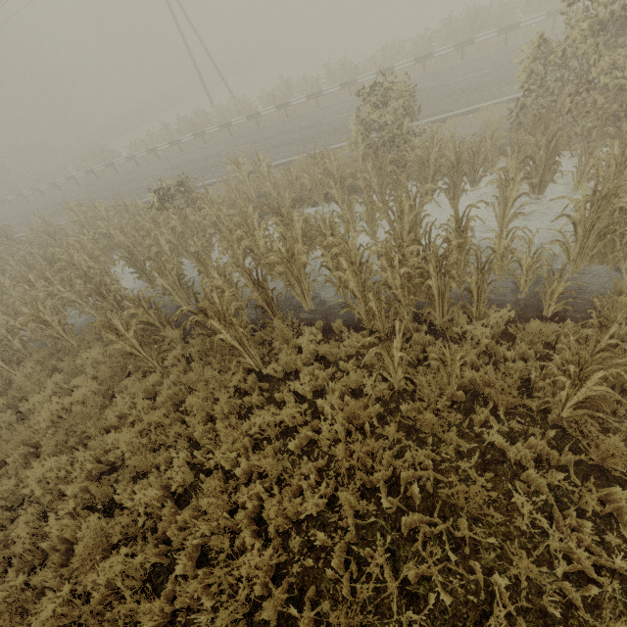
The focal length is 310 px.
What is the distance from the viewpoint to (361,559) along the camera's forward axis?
3.81 metres

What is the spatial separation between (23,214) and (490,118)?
2960 centimetres

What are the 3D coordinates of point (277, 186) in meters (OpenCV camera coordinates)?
(-1.20, -4.24, 10.48)

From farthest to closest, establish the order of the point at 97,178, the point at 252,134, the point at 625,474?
1. the point at 97,178
2. the point at 252,134
3. the point at 625,474

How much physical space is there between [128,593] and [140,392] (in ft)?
11.1

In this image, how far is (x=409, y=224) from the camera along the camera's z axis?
7078 millimetres

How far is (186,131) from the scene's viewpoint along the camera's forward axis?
78.0 feet

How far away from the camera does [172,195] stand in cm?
1128

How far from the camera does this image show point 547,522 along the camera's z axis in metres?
3.54

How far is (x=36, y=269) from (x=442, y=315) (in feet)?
39.5

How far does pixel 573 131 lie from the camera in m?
6.30

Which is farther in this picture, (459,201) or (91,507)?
(459,201)

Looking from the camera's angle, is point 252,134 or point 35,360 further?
point 252,134

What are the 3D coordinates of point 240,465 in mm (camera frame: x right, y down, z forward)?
(-1188, 2479, 5102)

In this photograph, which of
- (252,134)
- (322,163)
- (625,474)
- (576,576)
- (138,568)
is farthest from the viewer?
(252,134)

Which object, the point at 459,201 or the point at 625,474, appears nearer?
the point at 625,474

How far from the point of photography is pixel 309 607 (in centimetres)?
359

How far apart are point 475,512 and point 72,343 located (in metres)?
9.89

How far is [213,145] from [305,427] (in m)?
20.4

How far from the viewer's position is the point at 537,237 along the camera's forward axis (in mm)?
6816

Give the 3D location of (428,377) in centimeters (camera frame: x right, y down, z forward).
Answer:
(166, 92, 451)

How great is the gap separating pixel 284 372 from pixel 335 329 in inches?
52.7
